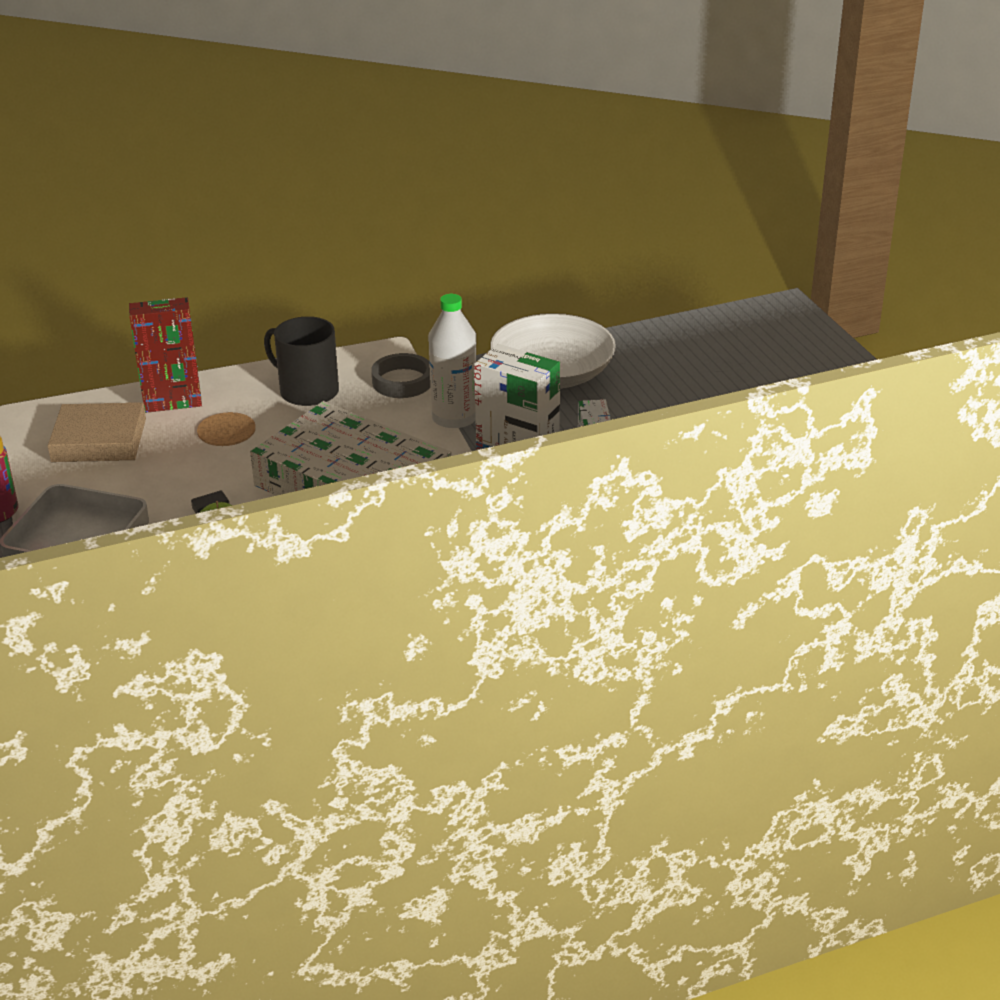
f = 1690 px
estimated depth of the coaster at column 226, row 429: 2.48 meters
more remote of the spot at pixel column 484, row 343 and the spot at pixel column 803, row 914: the spot at pixel column 484, row 343
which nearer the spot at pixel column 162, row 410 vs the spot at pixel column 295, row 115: the spot at pixel column 162, row 410
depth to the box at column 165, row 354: 2.48 meters
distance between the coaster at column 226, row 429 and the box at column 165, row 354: 0.14 meters
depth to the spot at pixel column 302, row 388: 2.52 meters
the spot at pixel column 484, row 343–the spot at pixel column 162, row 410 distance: 1.53 meters
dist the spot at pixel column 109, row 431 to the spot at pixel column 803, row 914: 1.22 meters
